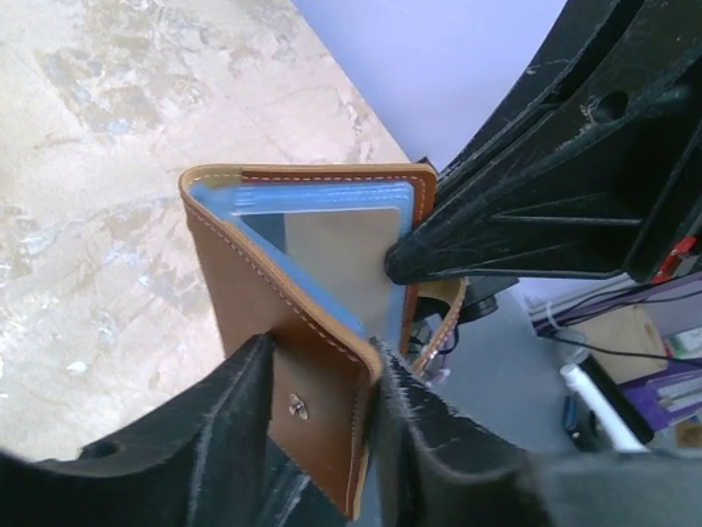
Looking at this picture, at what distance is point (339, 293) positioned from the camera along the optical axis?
172 millimetres

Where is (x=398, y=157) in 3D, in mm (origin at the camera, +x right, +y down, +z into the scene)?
(66, -147, 708)

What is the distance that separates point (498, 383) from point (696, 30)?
1.860 ft

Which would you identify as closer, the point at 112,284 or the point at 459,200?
the point at 459,200

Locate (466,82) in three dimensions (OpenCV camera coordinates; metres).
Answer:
(0.150, -0.236, 0.667)

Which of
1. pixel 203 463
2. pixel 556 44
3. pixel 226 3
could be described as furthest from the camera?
pixel 226 3

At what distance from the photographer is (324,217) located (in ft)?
0.514

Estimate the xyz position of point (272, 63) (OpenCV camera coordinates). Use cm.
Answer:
(-8.9, -22.7, 58.0)

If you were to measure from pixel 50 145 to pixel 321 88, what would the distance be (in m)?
0.359

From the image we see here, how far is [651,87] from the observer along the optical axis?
0.416 feet

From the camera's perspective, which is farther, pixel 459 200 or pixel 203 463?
pixel 459 200

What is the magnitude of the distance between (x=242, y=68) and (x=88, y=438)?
39.1cm

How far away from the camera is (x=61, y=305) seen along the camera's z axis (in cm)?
31.1

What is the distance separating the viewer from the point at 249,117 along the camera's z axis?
511 millimetres

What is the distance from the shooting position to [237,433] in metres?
0.085

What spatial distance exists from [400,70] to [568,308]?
0.419 metres

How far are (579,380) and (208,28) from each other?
0.681 metres

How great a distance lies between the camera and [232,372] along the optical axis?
11.1 cm

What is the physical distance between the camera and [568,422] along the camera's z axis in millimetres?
714

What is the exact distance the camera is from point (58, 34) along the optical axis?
0.389m

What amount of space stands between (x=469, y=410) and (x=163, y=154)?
41.1 cm

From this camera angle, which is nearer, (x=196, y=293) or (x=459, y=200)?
(x=459, y=200)

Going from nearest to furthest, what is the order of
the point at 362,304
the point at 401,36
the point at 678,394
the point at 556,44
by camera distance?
the point at 556,44
the point at 362,304
the point at 401,36
the point at 678,394
